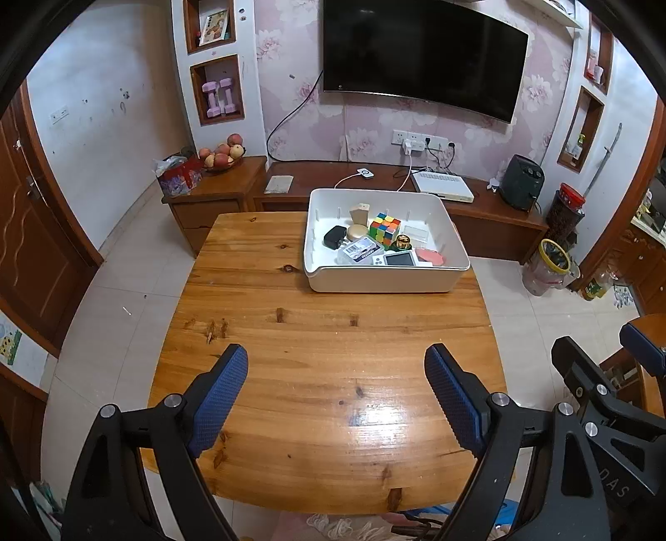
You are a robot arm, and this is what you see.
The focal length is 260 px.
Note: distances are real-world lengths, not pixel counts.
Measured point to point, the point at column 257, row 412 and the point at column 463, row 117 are 61.5in apart.
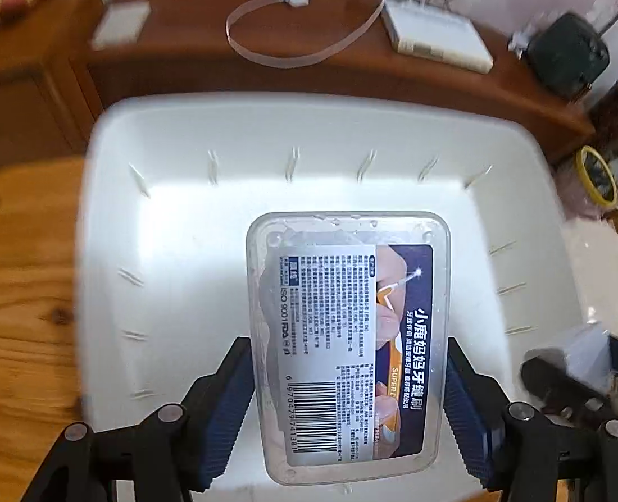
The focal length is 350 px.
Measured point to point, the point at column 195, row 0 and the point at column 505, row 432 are 37.7in apart.
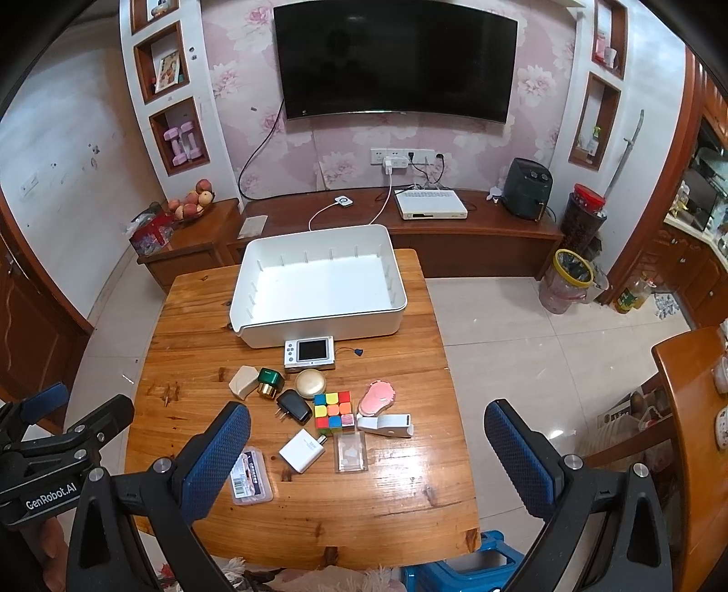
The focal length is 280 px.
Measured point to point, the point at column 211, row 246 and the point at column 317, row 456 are 39.8in apart.
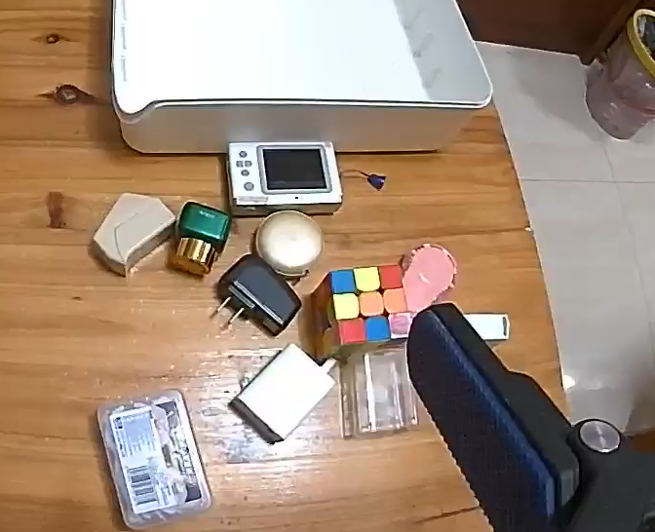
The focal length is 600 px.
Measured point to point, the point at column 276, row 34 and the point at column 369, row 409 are 13.2in apart.
